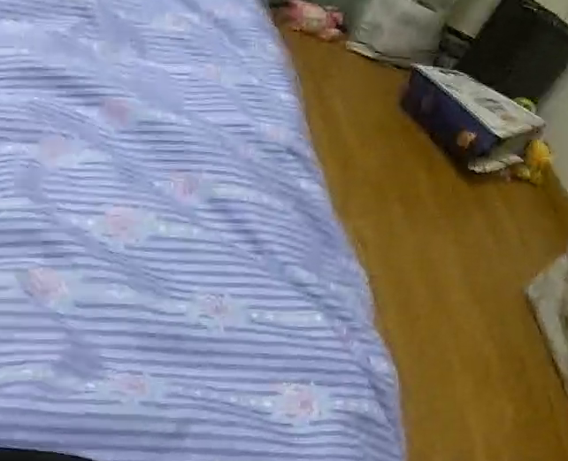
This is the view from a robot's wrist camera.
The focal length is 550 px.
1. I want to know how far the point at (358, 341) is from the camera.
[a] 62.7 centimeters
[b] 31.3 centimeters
b
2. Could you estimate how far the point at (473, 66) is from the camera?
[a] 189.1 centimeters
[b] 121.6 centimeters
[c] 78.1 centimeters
a
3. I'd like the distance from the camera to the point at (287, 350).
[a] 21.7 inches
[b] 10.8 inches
b
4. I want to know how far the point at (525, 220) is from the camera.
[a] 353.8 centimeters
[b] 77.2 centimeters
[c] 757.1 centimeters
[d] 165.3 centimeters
d
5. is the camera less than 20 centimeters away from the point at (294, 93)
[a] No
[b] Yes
a
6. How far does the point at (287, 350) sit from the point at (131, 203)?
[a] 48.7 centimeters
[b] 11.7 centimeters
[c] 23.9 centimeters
b
